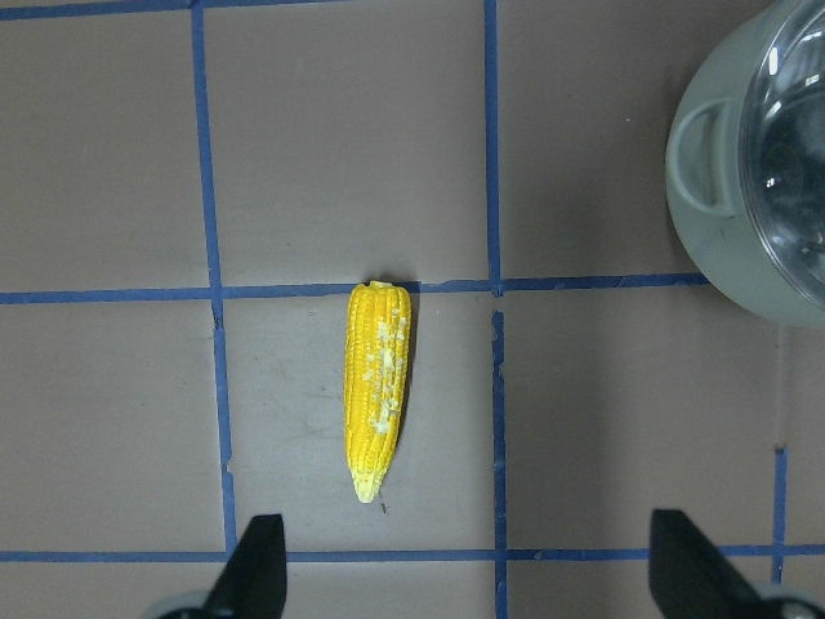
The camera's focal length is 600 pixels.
Question: how much to move the arm left or right and up or down so it lines up with the corn at column 379, row 315
A rough figure will do.
Answer: You'd go 43 mm left and 21 mm up.

Question: gripper pushed 420 mm where it points... still short of the corn at column 379, row 315?
Answer: no

